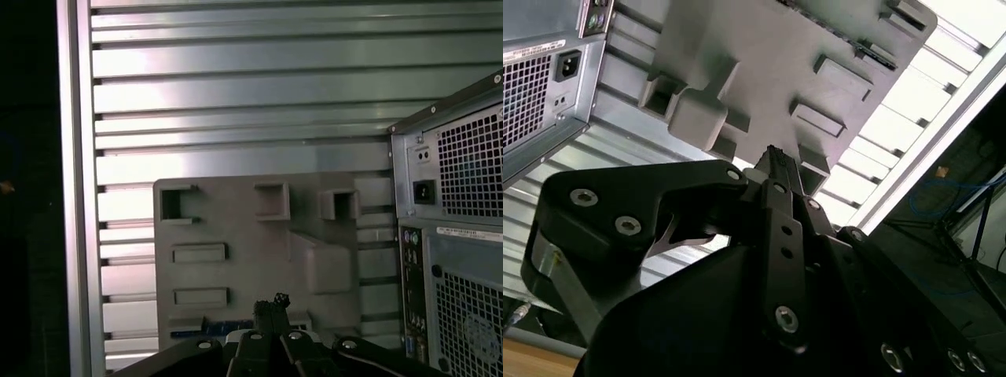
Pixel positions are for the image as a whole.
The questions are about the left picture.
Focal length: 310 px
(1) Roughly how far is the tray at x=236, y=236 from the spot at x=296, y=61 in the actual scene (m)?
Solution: ~0.20 metres
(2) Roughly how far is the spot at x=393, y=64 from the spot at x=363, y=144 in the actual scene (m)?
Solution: ~0.10 metres
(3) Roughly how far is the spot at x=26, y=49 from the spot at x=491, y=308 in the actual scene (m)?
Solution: ~1.49 metres
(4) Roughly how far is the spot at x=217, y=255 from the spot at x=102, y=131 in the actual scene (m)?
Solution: ~0.18 metres
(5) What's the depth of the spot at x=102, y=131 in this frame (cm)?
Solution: The spot at x=102, y=131 sits about 34 centimetres away.
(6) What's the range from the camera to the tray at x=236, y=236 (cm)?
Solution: It's roughly 33 centimetres from the lens.
